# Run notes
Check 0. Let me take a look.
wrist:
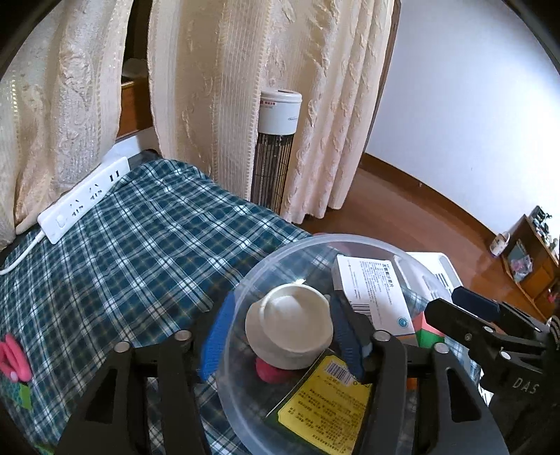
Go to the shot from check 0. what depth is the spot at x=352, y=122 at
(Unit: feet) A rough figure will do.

3ft.

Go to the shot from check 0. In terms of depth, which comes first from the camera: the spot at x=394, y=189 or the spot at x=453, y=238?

The spot at x=453, y=238.

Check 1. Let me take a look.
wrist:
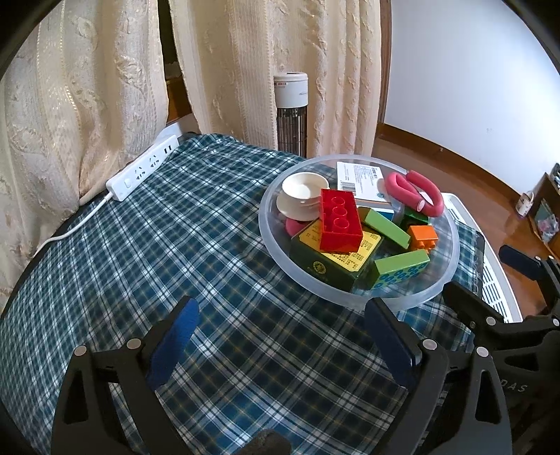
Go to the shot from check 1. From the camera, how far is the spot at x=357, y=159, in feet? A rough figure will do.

1ft.

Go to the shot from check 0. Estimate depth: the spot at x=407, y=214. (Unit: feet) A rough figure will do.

6ft.

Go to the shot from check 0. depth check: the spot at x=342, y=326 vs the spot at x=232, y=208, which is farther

The spot at x=232, y=208.

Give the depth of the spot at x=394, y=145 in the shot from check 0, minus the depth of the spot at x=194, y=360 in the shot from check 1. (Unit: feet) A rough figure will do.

6ft.

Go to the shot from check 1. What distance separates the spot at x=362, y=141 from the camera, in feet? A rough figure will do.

4ft.

